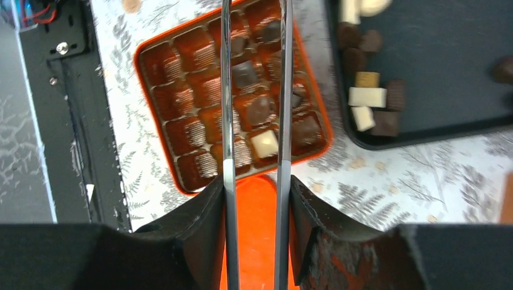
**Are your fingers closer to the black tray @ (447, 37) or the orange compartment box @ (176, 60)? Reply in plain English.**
The fingertips lie closer to one of the black tray @ (447, 37) and the orange compartment box @ (176, 60): the orange compartment box.

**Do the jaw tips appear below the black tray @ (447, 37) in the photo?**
Yes.

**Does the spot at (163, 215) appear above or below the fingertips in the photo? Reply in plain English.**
In the photo, the spot at (163, 215) is below the fingertips.

